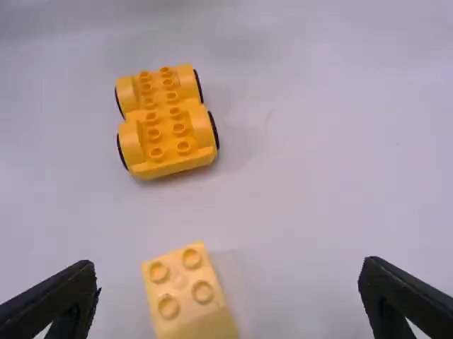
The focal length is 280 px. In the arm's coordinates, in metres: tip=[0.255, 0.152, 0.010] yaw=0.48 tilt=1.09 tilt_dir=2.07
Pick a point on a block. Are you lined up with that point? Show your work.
Block: pixel (185, 292)
Going straight down, the gripper lands at: (234, 305)
Offset right in the image ≈ -0.021 m
Offset up in the image ≈ 0.002 m
Image right, in the arm's axes = (cos(yaw), sin(yaw)) = (cos(0.48), sin(0.48)) = (0.887, 0.462)
Image up, in the arm's axes = (-sin(yaw), cos(yaw)) = (-0.462, 0.887)
Move = offset right × image right + offset up × image up = -0.021 × (0.887, 0.462) + 0.002 × (-0.462, 0.887) = (-0.020, -0.008) m
Target = tip + move = (0.255, 0.152) + (-0.020, -0.008) = (0.235, 0.144) m
Distance to move = √((-0.020)² + (-0.008)²) = 0.022 m
Lined up (within 0.02 m)? 0.022 ≥ 0.02, so no
